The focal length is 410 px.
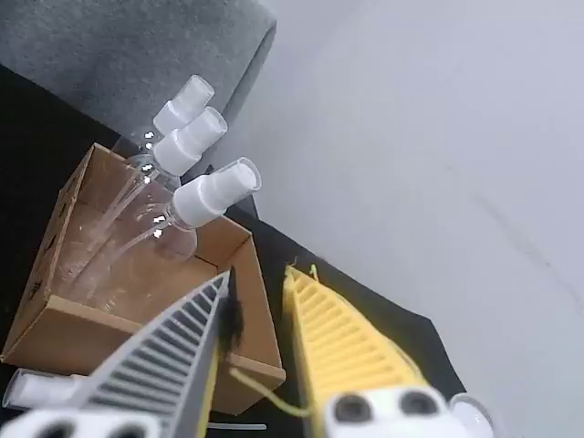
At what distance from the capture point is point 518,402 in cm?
69.6

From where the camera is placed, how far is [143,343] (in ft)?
0.304

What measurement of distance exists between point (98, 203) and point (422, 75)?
1.021 m

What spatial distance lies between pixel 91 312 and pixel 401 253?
0.862m

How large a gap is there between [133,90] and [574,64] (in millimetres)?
862

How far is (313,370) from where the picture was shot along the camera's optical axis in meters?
0.093

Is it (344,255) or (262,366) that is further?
(344,255)

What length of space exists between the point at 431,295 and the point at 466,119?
0.426 m

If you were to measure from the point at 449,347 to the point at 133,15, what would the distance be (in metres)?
0.778

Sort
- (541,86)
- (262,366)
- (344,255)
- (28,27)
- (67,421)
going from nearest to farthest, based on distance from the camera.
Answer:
(67,421) < (262,366) < (28,27) < (541,86) < (344,255)

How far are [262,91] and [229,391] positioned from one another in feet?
5.049

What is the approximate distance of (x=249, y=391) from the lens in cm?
27.7

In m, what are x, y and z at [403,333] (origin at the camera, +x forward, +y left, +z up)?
(0.662, -0.194, -0.191)

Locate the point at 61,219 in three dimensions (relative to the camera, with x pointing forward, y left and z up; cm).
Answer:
(25.7, 13.6, -0.4)

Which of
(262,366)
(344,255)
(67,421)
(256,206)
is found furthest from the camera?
(256,206)

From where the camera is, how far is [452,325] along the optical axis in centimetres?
83.2

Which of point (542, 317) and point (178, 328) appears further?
point (542, 317)

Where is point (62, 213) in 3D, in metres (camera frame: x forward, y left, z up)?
(0.265, 0.140, 0.000)

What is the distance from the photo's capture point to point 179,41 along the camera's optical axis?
526mm

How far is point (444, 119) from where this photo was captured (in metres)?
1.031

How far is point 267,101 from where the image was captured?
163.8cm

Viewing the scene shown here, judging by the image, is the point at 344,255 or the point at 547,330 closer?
the point at 547,330

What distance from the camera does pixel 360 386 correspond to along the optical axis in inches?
3.40
